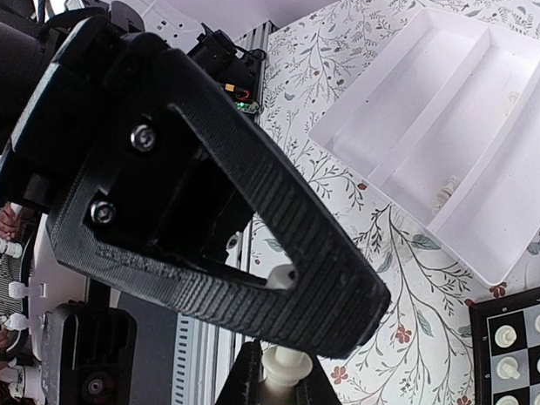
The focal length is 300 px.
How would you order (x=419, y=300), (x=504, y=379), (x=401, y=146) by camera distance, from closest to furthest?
1. (x=504, y=379)
2. (x=419, y=300)
3. (x=401, y=146)

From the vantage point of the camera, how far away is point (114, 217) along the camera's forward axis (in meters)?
0.065

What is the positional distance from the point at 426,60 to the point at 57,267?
1.392 feet

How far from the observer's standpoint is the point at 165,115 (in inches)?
2.57

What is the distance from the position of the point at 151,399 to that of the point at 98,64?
48.6cm

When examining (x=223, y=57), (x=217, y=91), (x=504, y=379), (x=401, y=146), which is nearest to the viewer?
(x=217, y=91)

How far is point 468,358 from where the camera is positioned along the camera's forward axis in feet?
0.620

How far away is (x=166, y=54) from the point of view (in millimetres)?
65

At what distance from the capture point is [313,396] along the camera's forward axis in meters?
0.061

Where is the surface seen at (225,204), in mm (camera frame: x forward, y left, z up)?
(96, 15, -1)

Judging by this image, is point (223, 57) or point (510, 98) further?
point (223, 57)

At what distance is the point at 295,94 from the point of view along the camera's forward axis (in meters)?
0.447

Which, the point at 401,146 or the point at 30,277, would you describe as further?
the point at 401,146

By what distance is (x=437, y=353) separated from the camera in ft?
0.680

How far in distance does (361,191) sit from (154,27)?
366 mm

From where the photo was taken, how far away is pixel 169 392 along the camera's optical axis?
358mm

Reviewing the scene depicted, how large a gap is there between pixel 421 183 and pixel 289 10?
544 mm

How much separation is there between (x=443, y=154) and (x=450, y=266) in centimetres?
11.6

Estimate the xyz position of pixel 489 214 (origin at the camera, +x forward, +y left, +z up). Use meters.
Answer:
(0.222, -0.201, -0.012)

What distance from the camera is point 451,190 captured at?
25.3 cm

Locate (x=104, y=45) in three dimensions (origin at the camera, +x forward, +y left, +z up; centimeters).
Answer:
(6.6, 4.6, 4.3)

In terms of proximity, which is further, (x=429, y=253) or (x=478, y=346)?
(x=429, y=253)

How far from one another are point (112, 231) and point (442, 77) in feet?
1.241
